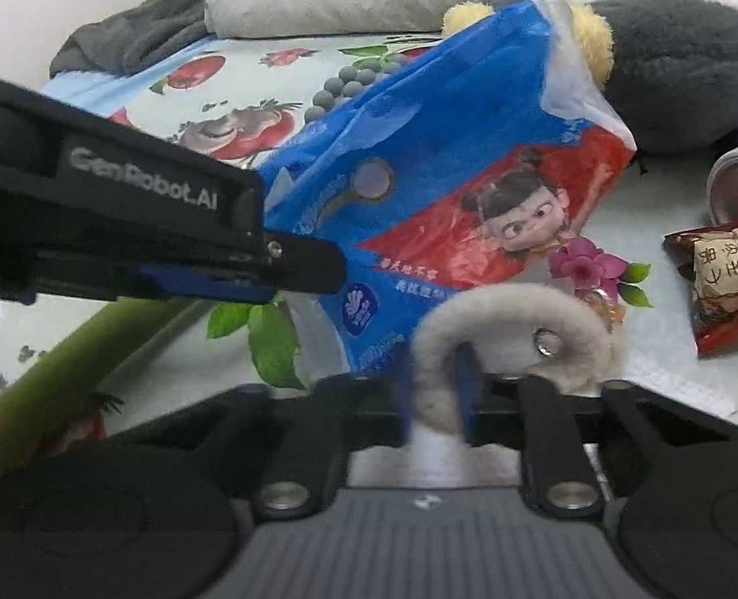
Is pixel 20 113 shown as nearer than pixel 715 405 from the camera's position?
Yes

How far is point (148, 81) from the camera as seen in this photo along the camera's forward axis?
488mm

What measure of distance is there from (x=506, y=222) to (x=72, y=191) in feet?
0.437

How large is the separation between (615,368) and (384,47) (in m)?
0.356

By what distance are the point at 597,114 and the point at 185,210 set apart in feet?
0.419

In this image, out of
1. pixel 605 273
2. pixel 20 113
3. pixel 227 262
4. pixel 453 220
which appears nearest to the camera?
pixel 20 113

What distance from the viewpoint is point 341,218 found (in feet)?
0.575

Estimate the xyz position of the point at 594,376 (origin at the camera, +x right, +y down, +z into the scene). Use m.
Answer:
(0.071, 0.027, 0.146)

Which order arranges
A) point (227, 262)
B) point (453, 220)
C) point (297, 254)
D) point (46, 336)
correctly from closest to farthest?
point (227, 262) < point (297, 254) < point (453, 220) < point (46, 336)

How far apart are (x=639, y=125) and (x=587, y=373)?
13.1 cm

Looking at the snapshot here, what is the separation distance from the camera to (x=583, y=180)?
149 mm

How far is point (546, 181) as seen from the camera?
0.155 metres

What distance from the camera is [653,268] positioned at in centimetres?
20.1

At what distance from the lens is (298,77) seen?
39.2 cm

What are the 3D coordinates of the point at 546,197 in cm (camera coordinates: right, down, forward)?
(5.9, -3.4, 15.6)

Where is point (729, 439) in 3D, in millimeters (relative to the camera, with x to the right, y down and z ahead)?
(55, 24, 60)

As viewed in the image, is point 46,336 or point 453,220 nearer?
point 453,220

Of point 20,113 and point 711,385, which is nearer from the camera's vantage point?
point 20,113

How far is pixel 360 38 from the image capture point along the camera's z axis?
438 mm

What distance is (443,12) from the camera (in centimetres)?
40.5

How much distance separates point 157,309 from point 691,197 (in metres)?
0.282

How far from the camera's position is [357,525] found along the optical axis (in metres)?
0.056

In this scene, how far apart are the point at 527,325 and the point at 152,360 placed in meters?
0.178
